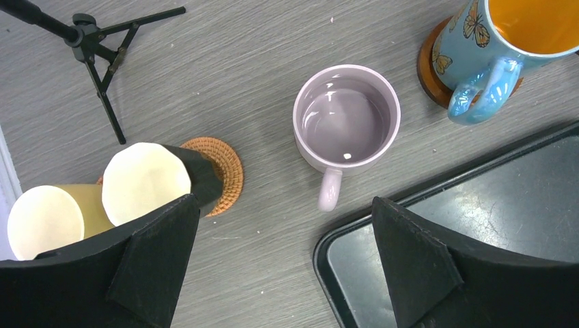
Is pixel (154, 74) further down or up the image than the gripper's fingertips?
Pixel (154, 74) is further up in the image.

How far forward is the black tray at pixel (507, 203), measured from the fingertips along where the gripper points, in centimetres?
Approximately 9.2 centimetres.

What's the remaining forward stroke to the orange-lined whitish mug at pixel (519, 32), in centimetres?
17.2 centimetres forward.

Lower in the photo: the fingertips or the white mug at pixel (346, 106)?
The fingertips are lower in the photo.

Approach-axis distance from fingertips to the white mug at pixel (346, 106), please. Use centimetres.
I'd say 18.2 centimetres.

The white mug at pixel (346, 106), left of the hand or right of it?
I'm going with right.

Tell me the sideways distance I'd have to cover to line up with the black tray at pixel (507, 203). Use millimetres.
It comes to 242 millimetres to the right.

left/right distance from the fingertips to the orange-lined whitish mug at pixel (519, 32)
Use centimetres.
Close to 20.5 centimetres to the right.

